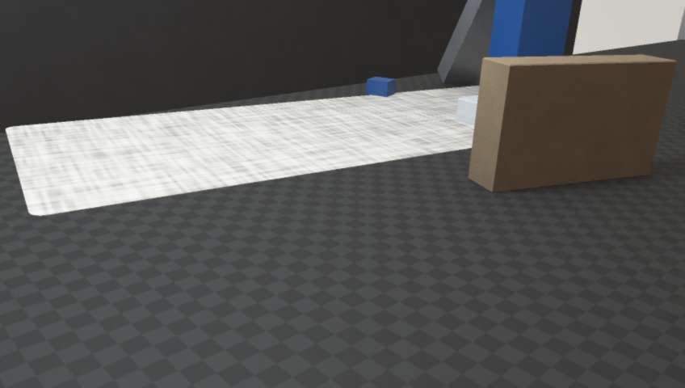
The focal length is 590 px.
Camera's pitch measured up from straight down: 69°
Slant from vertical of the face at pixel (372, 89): 0°
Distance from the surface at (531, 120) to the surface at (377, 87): 12.1 inches
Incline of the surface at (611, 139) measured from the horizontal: 90°
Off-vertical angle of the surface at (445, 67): 1°
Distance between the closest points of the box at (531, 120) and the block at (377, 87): 10.4 inches
